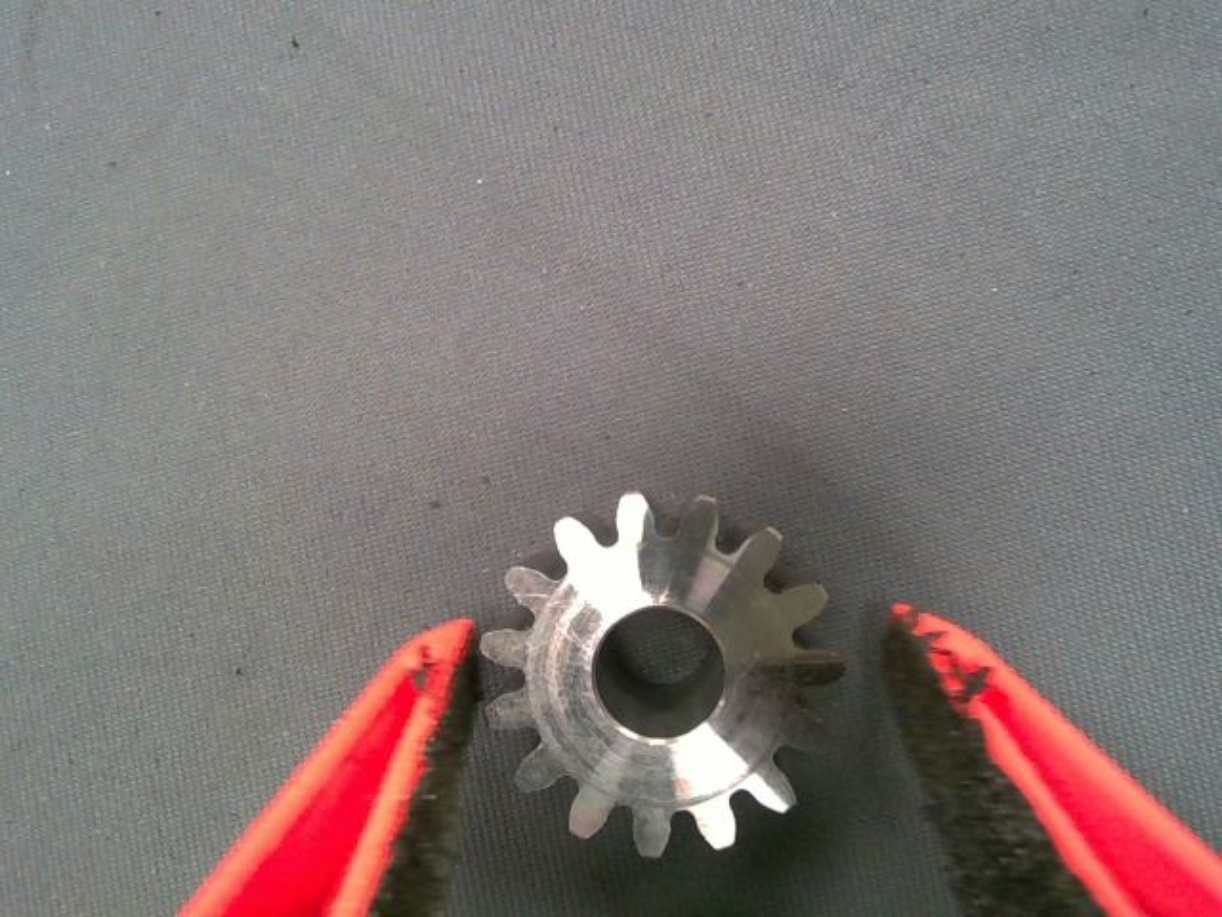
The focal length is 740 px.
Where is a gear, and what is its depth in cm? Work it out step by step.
Position in the image: (646, 746)
Edges: (597, 830), (716, 510)
Span in pixels = sqrt((716 - 597)^2 + (830 - 510)^2) = 341 px
Real span: about 4.0 cm
Distance from the camera = focal length * real span / span in pixels = 740 * 4.0 / 341 = 8.7 cm
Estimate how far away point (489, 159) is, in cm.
11.1
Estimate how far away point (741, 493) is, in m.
0.106
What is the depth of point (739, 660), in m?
0.084
